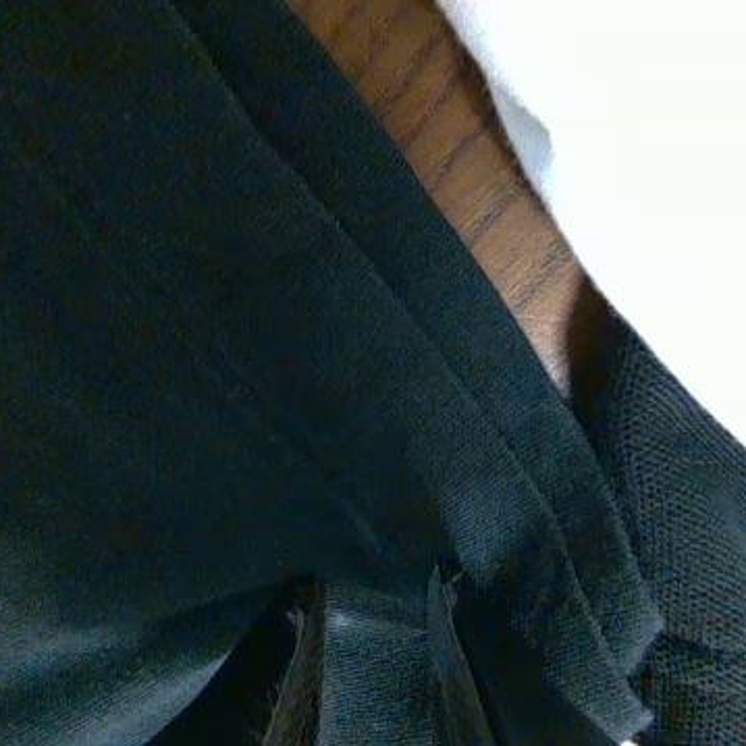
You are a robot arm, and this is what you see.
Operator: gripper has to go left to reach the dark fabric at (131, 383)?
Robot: Yes.
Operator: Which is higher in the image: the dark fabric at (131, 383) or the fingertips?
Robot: The dark fabric at (131, 383).
